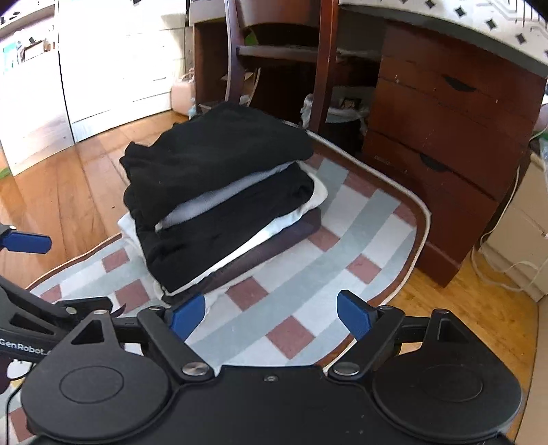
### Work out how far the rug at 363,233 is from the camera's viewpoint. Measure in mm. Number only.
551

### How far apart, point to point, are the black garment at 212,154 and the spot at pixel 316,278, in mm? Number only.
304

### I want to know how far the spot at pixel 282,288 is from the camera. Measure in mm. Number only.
485

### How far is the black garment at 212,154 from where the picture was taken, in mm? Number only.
393

